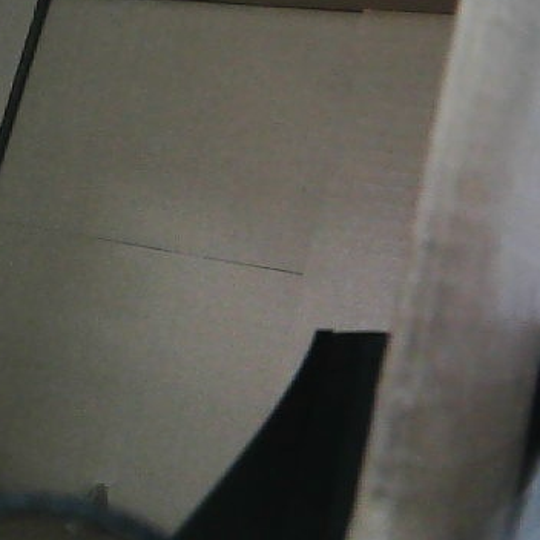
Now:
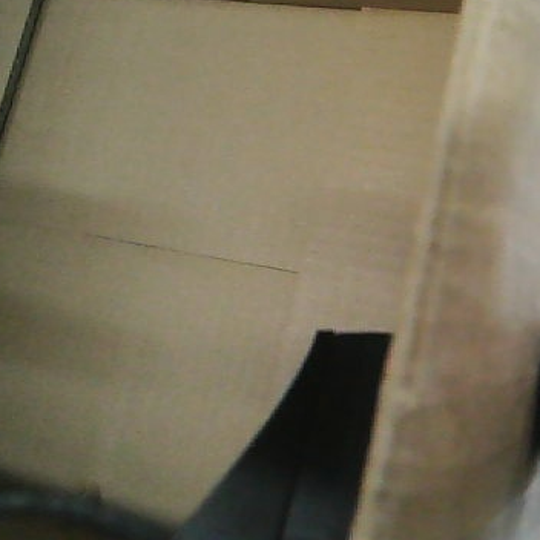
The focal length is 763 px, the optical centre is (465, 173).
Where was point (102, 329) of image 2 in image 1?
[110, 331]
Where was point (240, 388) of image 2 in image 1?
[244, 392]
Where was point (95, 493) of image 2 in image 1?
[100, 493]
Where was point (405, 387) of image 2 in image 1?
moved
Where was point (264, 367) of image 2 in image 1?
[269, 370]
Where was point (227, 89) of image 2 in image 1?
[240, 98]
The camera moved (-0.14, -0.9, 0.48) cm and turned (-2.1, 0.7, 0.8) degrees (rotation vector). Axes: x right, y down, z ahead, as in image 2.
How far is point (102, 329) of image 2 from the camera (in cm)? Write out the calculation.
In image 1: (110, 331)
Lens distortion: small
Corrected for the turn = (110, 331) rotated by (2.1, -0.7, -0.8) degrees = (103, 308)
Parallax in y = 308 − 329 = -21 px
Pixels from centre = 308 − 173 = 135 px
Depth = (focal length × move down − pixels from centre × move ahead) / parallax = (763 × (-0.9) − 135 × 0.48) / (-21) = (-686.7 − 64.8) / (-21) = -751.5 / (-21) = 35.8 cm
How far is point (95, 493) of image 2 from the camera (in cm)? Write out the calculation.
In image 1: (100, 493)
Lens distortion: too large to triangulate
Depth ≈ 34.5 cm
